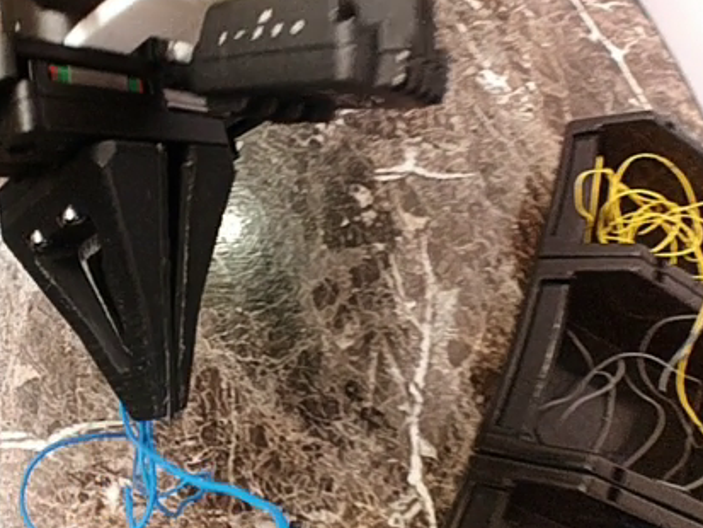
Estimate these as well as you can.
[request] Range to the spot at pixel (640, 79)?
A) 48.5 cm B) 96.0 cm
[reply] A) 48.5 cm
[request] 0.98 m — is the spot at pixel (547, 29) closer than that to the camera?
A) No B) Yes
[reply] B) Yes
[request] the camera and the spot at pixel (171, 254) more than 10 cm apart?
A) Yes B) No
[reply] A) Yes
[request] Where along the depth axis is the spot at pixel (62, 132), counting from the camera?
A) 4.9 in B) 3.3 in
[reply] A) 4.9 in
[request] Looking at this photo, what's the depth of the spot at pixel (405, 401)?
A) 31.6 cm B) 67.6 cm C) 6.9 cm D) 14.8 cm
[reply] A) 31.6 cm
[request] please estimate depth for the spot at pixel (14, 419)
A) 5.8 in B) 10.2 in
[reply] B) 10.2 in
